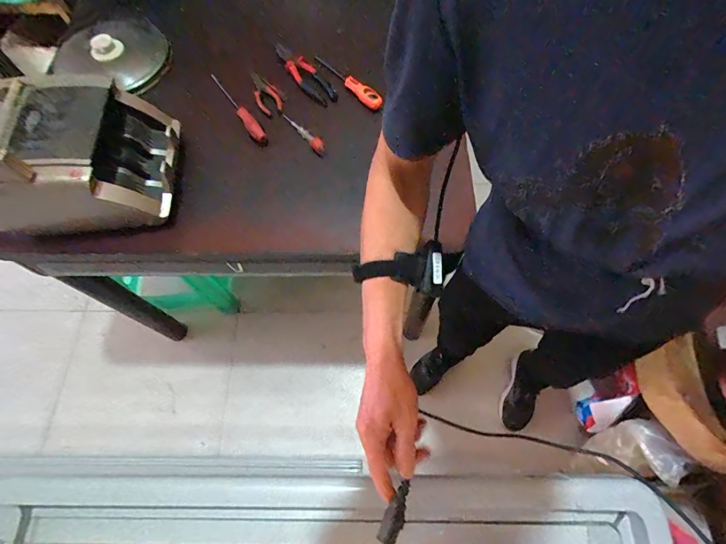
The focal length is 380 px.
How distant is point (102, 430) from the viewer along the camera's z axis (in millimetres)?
1155

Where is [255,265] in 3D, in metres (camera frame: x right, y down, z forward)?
(-0.218, -0.014, 0.771)

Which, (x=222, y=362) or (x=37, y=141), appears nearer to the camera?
(x=37, y=141)

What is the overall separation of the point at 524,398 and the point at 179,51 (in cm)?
132.9

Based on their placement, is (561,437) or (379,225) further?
(561,437)

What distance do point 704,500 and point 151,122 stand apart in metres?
1.742

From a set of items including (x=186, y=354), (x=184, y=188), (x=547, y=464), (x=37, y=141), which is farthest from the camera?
(x=186, y=354)

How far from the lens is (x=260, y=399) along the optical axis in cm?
130.7

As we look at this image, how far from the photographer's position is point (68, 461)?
1077mm

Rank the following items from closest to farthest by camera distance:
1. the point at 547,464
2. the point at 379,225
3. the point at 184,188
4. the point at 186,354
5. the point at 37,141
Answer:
the point at 379,225 → the point at 37,141 → the point at 184,188 → the point at 547,464 → the point at 186,354

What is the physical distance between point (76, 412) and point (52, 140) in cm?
95.4

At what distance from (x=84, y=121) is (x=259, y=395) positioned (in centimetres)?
95.2

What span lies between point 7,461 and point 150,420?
342 mm

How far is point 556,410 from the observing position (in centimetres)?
127.0

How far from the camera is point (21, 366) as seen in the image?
52.75 inches

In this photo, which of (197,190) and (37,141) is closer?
(37,141)

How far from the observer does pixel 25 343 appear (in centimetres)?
131.8

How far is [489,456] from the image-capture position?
1202mm

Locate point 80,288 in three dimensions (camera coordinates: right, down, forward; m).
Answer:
(-0.752, 0.043, 1.013)

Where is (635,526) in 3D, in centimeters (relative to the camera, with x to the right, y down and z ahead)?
(35.0, 32.8, 49.0)

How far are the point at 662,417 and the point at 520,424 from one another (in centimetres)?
43.4

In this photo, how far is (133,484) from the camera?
3.567ft

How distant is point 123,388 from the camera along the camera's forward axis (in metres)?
1.254
